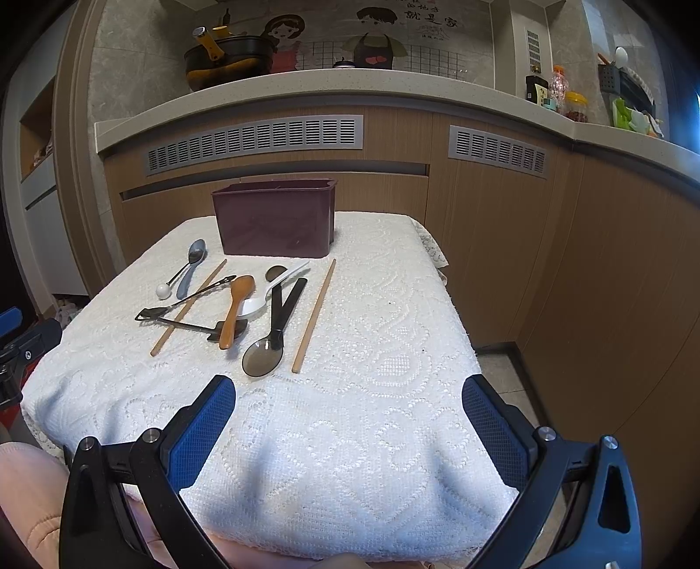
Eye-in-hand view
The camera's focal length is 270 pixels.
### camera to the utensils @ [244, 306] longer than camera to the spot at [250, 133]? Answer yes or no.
No.

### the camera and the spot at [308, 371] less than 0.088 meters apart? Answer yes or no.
No.

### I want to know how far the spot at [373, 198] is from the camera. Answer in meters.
0.586 meters.

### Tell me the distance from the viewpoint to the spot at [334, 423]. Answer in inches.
7.0 inches.

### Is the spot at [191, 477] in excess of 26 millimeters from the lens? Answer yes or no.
Yes.

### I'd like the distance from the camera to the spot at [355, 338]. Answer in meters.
0.253 meters.

